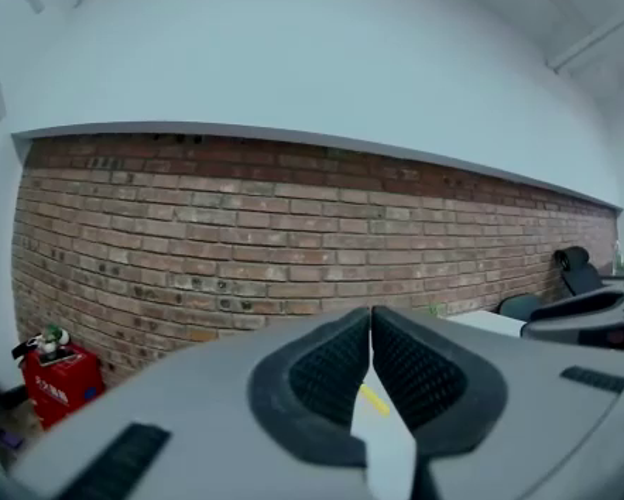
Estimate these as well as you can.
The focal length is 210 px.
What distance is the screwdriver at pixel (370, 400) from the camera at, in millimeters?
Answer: Around 394 mm
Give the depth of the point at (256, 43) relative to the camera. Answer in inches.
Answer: Around 22.9 in
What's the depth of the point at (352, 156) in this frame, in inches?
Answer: Around 29.9 in
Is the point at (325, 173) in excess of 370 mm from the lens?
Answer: Yes
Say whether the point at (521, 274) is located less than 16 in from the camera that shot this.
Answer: No
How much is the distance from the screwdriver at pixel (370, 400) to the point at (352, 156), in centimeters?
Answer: Around 76.8 cm
